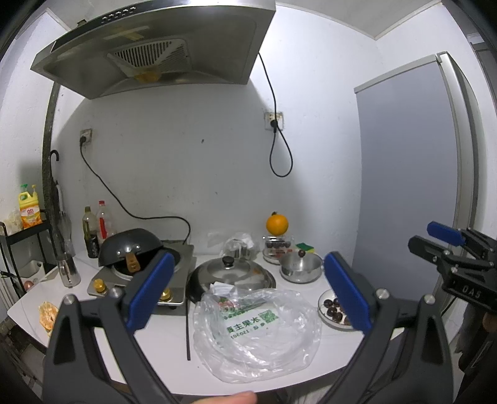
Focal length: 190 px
With the white plate at pixel x=326, y=317 as reference, camera depth of the whole orange at pixel x=276, y=225: farther.
Pushing the small steel pot at pixel x=301, y=267 to the white plate at pixel x=326, y=317 moves it, in depth from the camera, closer
The vertical direction in the picture that takes the whole orange at pixel x=276, y=225 to the white plate at pixel x=326, y=317 is down.
